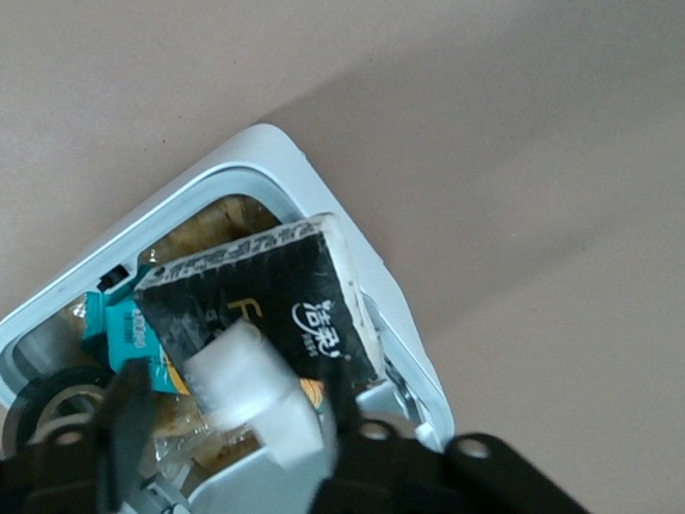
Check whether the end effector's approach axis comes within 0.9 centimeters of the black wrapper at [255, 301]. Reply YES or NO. NO
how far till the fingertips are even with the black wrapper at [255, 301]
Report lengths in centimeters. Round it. 2 centimeters
